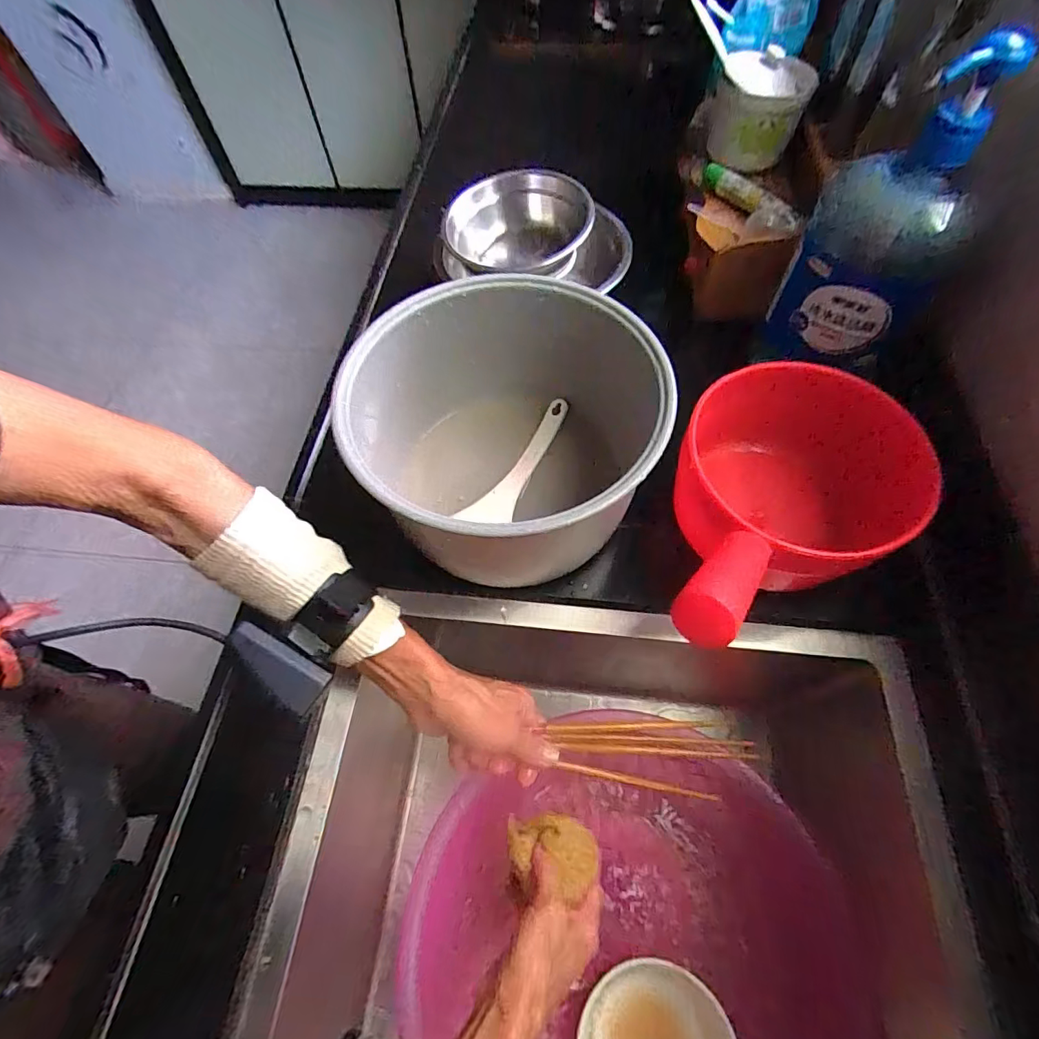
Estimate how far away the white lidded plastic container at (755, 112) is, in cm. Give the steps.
Endpoints: (789, 56), (742, 173)
Actual span ≈ 14.5 cm
Apparent span = √((789 − 742)² + (173 − 56)²) = 126 px
Focal length ≈ 500 px
Distance from the camera = focal length × actual span ÷ apparent span = 500 × 14.5 ÷ 126 = 57.5 cm
